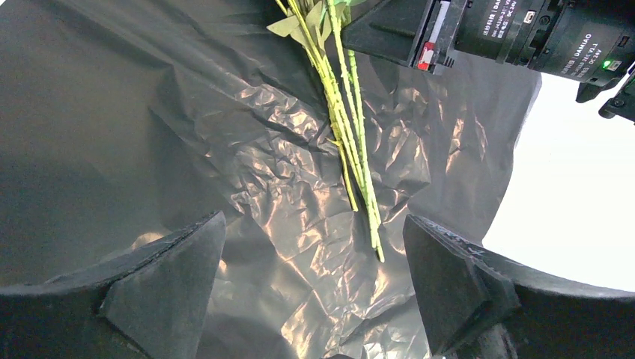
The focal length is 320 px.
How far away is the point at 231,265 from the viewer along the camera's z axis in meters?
0.290

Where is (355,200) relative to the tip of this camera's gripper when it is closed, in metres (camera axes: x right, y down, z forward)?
(0.041, 0.001, 0.201)

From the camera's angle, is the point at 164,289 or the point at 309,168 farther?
the point at 309,168

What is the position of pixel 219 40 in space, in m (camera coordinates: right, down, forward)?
(-0.084, -0.120, 0.268)

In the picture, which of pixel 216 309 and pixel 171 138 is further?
pixel 216 309

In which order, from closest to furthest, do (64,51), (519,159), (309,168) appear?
(64,51)
(309,168)
(519,159)

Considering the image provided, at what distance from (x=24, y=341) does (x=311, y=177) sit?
0.905ft

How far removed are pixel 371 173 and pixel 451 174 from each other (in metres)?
0.132

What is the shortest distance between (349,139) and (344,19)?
109 millimetres

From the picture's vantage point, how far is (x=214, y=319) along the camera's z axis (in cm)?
28.6

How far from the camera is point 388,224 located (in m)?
0.377

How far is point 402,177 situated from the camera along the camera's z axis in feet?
1.252

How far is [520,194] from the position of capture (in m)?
0.513

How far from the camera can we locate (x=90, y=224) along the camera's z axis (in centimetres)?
23.6

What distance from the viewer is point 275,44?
293 millimetres

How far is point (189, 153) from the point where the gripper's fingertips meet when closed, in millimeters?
162

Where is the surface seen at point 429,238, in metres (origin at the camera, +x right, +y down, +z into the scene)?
(0.040, 0.020, 0.115)

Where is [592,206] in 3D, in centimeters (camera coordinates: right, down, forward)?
(55.6, 4.7, 64.7)

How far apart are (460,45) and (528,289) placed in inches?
8.89

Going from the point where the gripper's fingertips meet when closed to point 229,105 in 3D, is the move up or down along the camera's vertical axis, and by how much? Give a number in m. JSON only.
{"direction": "up", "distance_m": 0.085}

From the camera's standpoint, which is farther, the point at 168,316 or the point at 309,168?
the point at 309,168

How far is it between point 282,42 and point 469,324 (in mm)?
279

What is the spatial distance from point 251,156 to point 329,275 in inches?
5.90

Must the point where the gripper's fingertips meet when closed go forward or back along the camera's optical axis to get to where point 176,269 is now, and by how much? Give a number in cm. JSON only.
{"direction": "back", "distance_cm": 5.0}

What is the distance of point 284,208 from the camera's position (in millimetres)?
311

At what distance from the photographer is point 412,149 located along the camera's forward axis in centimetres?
38.2

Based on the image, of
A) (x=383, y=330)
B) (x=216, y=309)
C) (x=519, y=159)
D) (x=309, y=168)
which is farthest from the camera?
(x=519, y=159)
